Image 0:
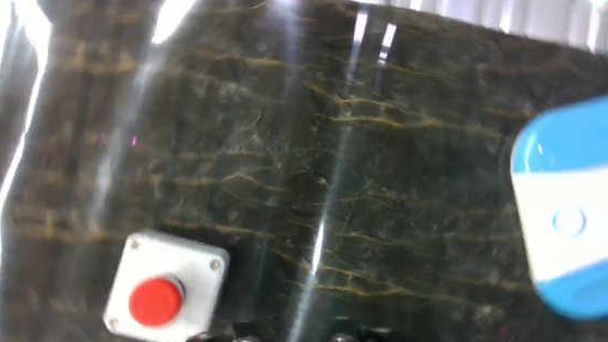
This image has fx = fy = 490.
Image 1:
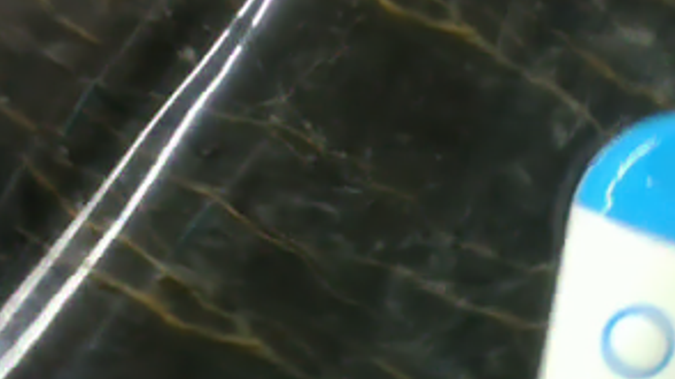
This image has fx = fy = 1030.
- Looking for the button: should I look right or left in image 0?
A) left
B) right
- A)
